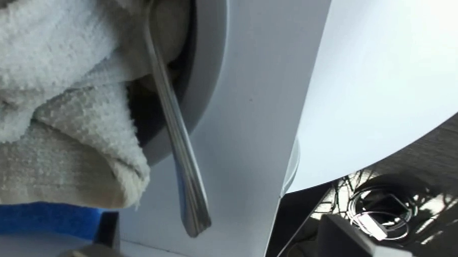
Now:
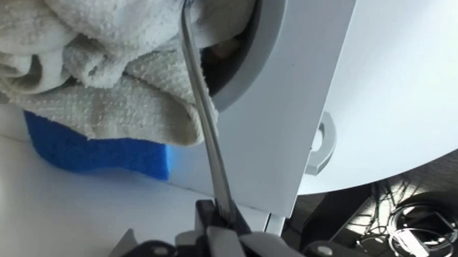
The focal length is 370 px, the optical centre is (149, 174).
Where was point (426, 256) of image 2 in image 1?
[384, 237]
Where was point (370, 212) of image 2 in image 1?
[331, 199]
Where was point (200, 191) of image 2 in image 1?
[151, 245]
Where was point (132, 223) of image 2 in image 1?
out of view
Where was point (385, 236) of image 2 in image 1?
[347, 220]
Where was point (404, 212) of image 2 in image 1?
[361, 197]
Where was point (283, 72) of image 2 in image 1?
[234, 109]
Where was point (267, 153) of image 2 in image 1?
[224, 201]
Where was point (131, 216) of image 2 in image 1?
out of view
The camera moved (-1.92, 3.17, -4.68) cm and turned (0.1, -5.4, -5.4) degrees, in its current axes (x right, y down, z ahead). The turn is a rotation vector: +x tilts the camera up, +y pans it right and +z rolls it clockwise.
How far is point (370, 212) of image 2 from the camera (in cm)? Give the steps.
Match in image 1: (331, 199)
Lens distortion: small
Corrected for the turn = (331, 199) rotated by (-0.1, 5.4, 5.4) degrees = (373, 221)
Parallax in y = 221 − 212 = 9 px, too small to triangulate
Depth ≈ 154.5 cm
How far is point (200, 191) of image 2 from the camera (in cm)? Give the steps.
Match in image 1: (151, 245)
Lens distortion: small
Corrected for the turn = (151, 245) rotated by (-0.1, 5.4, 5.4) degrees = (179, 247)
Parallax in y = 247 − 191 = 56 px
Pixels from centre = 247 − 174 = 73 px
Depth = (focal length × move down − pixels from centre × move ahead) ÷ parallax = (370 × 3.17 − 73 × (-4.68)) ÷ 56 = (1172.9 − (-341.64)) ÷ 56 = 1514.54 ÷ 56 = 27.0 cm
